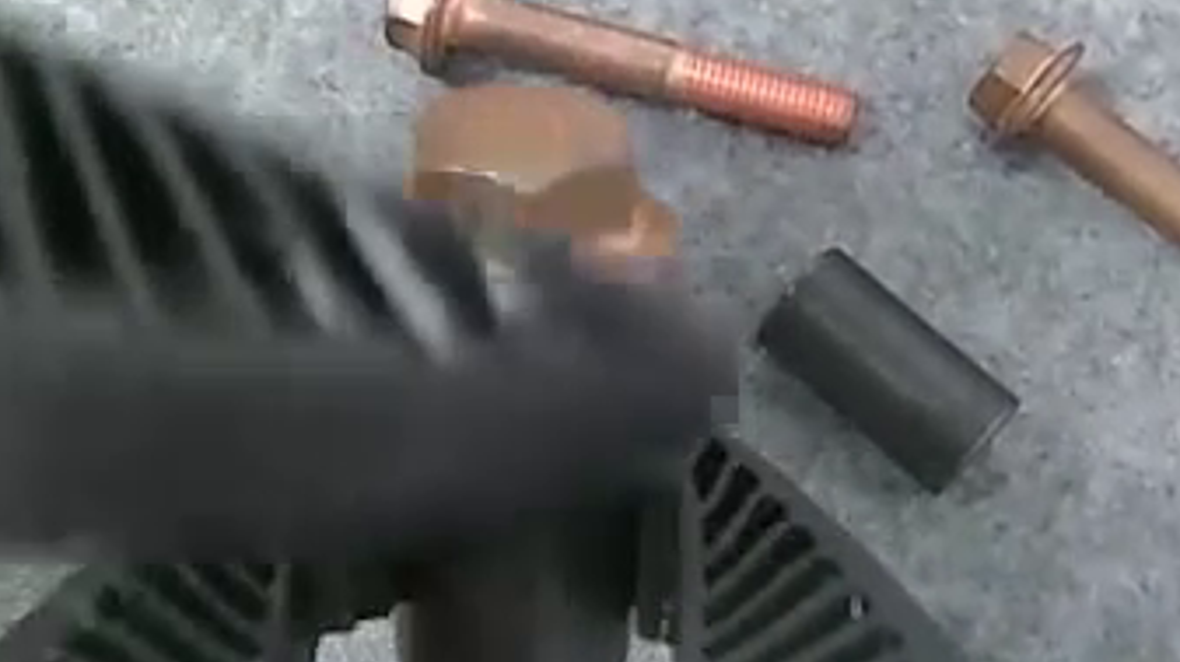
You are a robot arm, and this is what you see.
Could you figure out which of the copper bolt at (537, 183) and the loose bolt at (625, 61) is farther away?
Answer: the loose bolt
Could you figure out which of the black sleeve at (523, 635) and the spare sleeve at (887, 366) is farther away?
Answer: the spare sleeve
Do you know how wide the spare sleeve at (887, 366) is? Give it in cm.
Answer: around 1.8 cm
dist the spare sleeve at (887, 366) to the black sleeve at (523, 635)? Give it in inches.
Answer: around 4.4 in
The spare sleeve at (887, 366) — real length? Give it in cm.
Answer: around 3.4 cm
